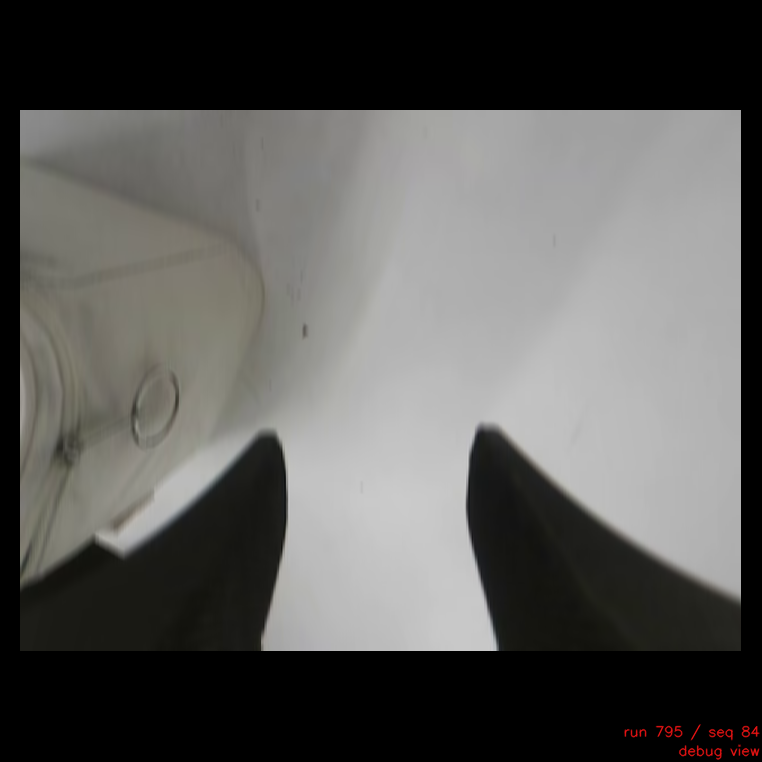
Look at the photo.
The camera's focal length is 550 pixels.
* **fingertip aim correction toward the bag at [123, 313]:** 88 millimetres to the left, 7 millimetres up.
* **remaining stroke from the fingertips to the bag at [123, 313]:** 89 millimetres.
